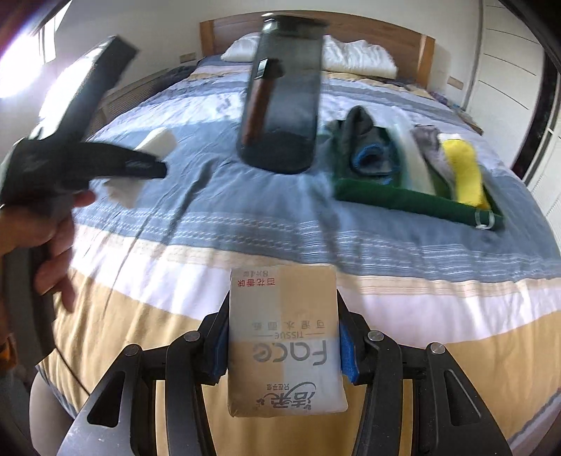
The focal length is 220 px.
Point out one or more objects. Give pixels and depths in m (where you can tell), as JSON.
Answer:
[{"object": "wooden headboard", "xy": [413, 42]}, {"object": "green tray", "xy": [403, 200], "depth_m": 0.257}, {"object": "tissue pack", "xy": [284, 336], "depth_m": 0.085}, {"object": "dark see-through jug", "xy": [284, 98]}, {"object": "grey cloth", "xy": [357, 133], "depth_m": 0.311}]

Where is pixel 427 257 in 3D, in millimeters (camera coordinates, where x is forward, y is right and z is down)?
(218, 172, 21)

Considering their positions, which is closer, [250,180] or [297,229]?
[297,229]

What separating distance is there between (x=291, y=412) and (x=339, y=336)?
0.040m

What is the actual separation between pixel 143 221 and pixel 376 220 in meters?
0.307

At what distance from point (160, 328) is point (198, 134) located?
1.335 feet

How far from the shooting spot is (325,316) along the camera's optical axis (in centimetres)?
9.0

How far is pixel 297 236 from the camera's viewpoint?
0.788 ft

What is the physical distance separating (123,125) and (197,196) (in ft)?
2.084

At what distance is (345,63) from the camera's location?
2.926 feet

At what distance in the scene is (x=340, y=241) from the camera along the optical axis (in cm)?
23.6

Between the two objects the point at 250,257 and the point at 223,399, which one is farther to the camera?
the point at 250,257

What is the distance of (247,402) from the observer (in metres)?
0.072

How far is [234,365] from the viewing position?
7.9 centimetres

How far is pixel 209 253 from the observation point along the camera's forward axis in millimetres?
222

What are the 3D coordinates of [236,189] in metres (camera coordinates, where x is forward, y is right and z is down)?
(0.291, -0.065, -0.071)

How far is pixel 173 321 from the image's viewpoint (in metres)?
0.173

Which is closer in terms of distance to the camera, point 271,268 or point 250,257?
point 271,268
